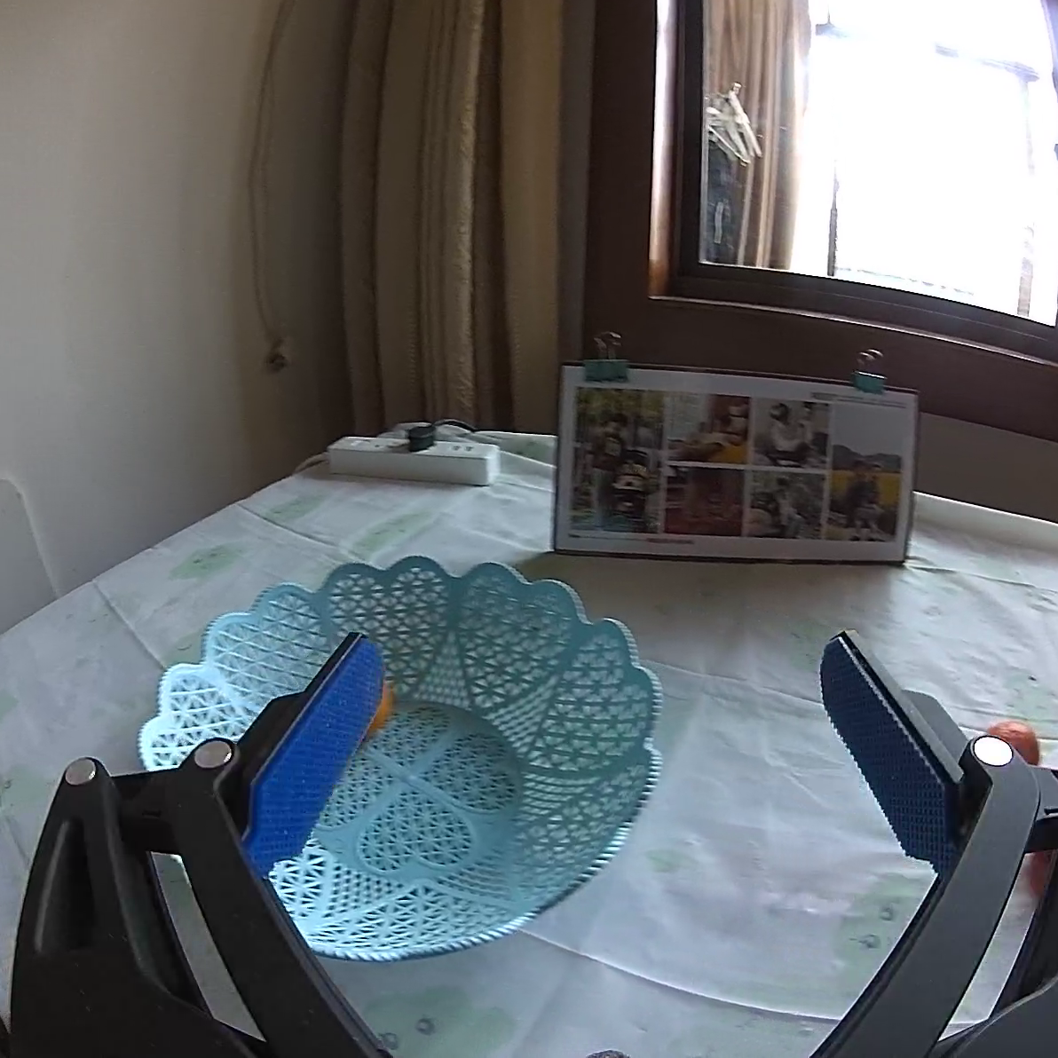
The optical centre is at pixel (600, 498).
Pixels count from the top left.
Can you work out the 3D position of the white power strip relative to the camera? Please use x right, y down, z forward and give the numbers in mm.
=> (-138, -22, 526)
